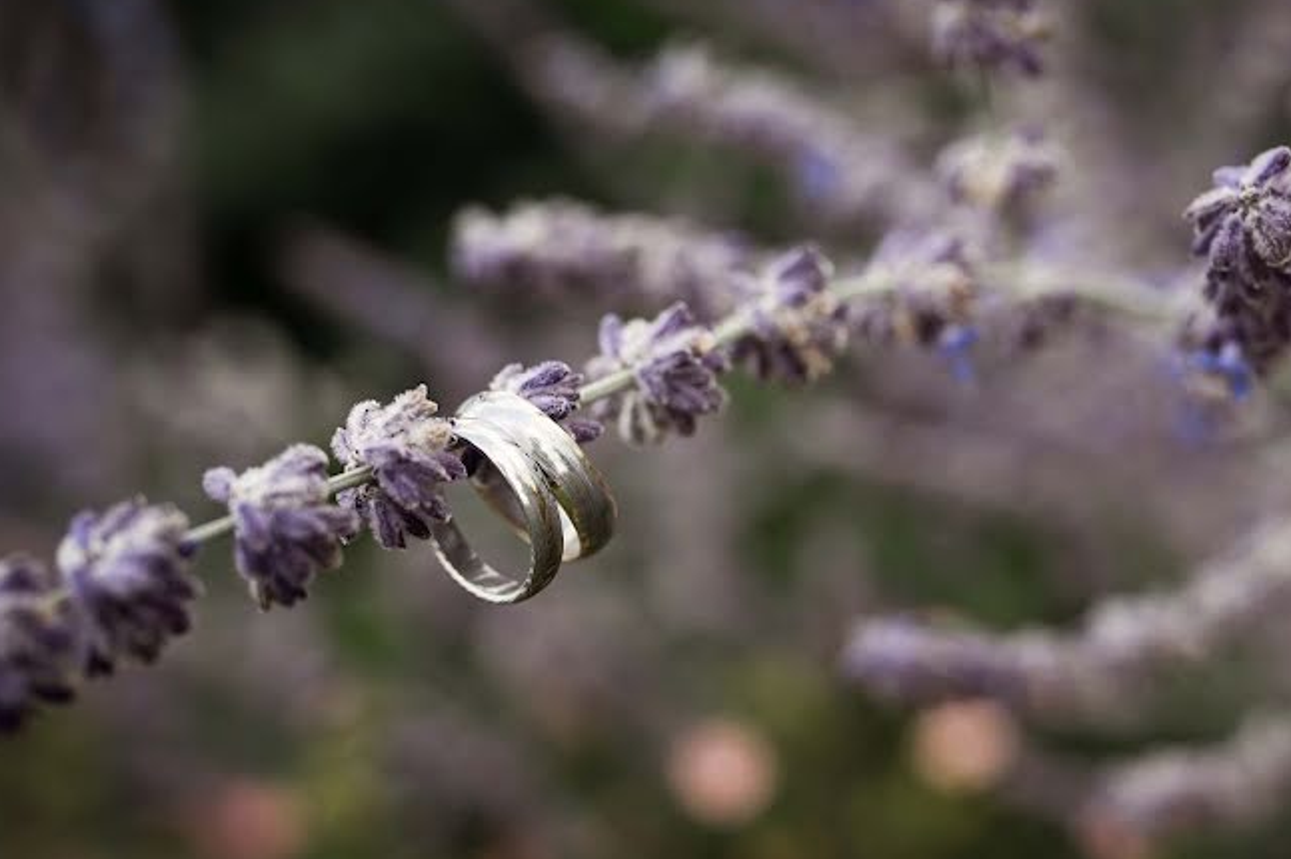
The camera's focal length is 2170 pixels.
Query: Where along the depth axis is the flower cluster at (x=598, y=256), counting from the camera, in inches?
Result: 11.1 in
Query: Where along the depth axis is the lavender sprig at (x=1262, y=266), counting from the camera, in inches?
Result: 8.7 in
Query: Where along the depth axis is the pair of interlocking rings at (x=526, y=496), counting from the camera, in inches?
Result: 8.1 in
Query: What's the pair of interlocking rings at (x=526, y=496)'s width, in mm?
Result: 19 mm
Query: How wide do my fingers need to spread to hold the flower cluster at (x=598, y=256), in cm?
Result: 1.0 cm
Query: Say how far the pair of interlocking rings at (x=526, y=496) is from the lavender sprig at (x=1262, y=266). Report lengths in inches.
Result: 3.1 in
